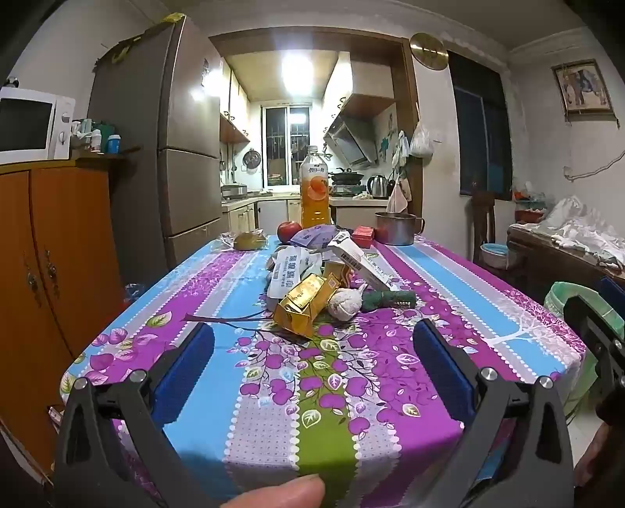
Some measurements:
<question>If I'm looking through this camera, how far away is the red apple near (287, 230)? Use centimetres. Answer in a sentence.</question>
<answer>From the lens, the red apple near (287, 230) is about 69.4 cm away.</answer>
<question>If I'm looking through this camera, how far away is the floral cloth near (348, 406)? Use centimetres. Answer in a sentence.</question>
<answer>From the lens, the floral cloth near (348, 406) is about 16.8 cm away.</answer>
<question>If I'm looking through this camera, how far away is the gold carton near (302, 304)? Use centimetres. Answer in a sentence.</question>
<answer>From the lens, the gold carton near (302, 304) is about 25.1 cm away.</answer>
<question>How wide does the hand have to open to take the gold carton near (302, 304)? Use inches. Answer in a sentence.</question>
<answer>The true width of the gold carton near (302, 304) is 1.6 in.</answer>
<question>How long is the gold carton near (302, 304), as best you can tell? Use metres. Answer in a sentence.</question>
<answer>Along its longest axis, the gold carton near (302, 304) measures 0.070 m.</answer>
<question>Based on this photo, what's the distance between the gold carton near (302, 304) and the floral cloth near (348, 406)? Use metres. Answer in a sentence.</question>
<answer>distance from the gold carton near (302, 304) to the floral cloth near (348, 406) is roughly 0.117 m</answer>
